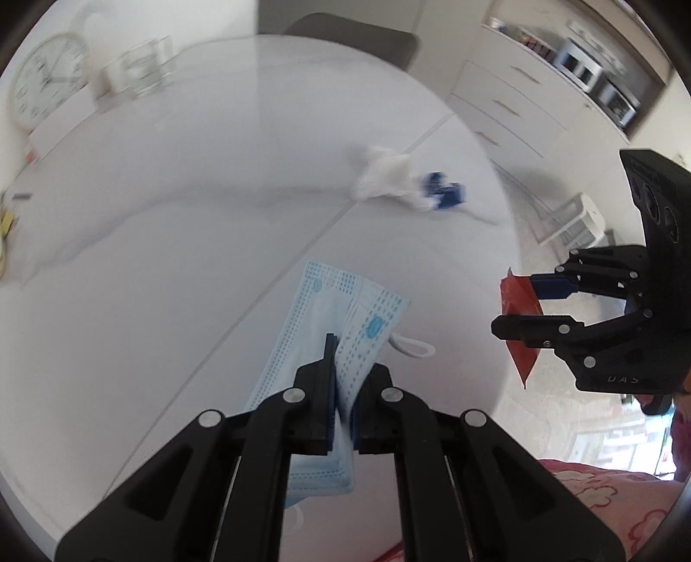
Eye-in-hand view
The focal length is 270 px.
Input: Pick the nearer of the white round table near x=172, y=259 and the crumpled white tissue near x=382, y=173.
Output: the white round table
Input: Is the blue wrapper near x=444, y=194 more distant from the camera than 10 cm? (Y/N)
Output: Y
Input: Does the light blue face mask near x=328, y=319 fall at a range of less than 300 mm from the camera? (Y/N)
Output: Y
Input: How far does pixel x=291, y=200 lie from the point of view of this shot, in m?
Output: 0.282 m
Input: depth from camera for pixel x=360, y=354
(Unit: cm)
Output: 8.8 cm
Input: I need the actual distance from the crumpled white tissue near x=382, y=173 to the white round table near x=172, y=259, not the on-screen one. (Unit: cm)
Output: 25.3 cm
